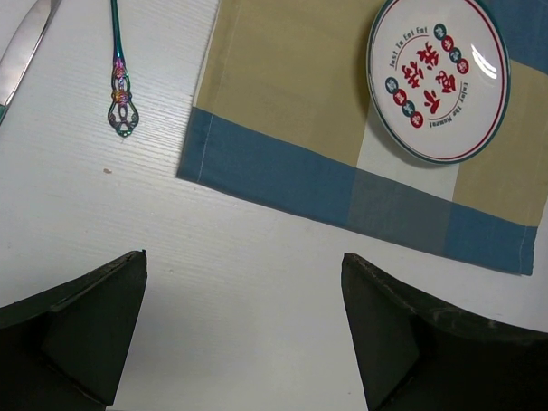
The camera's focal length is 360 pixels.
How far past the fingertips, in the pointing direction, is the placemat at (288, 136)? A rough figure will do. Answer in a sentence.
The approach-axis offset between the TCP and the placemat is 8in.
How far the fingers are from the plate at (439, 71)? A rough figure will do. Tell me briefly.
The plate lies roughly 15in from the fingertips.
is the iridescent utensil handle left of the jaws
(yes/no)
yes
What is the separation between the fingertips and the knife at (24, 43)? A rough figure will do. Answer in a sentence.
The gap between the jaw tips and the knife is about 11in.
Along the approach vector, what's the offset from the TCP to the iridescent utensil handle? A rough figure will do. Answer in a sentence.
To be level with the iridescent utensil handle, the gripper must still advance 7in.
